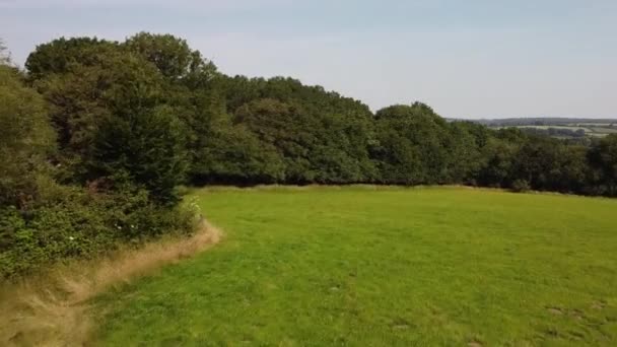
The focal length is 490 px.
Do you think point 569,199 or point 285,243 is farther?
point 569,199

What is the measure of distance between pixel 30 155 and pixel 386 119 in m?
63.5

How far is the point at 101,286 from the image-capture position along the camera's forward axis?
14.8 meters

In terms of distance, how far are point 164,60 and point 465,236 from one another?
127ft

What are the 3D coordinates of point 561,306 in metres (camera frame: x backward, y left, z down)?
(-12.77, -6.59, 3.47)

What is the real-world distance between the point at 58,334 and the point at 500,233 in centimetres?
2177

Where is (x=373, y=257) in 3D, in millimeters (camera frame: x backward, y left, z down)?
(-18859, -2516, 3218)

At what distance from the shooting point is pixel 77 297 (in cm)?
1398

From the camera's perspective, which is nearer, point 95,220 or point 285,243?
point 95,220

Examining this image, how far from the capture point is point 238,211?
34281mm

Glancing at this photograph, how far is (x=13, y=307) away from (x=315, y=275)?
847 centimetres

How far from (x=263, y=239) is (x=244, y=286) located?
7.63 m

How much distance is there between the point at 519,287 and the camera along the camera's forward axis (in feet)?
48.2

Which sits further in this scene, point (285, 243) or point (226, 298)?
point (285, 243)

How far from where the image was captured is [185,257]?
18.5m

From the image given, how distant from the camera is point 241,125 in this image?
193 feet

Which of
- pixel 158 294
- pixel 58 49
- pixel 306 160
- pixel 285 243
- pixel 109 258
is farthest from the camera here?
pixel 306 160

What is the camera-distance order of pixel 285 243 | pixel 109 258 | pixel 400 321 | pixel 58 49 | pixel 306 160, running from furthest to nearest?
pixel 306 160 > pixel 58 49 > pixel 285 243 > pixel 109 258 > pixel 400 321

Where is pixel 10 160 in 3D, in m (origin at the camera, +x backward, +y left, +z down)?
(-16.64, 10.10, -0.43)

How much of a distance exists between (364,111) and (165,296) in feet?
217

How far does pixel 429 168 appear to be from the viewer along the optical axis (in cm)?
7250

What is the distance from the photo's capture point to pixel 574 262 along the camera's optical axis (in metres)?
18.5

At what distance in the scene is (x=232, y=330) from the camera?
437 inches
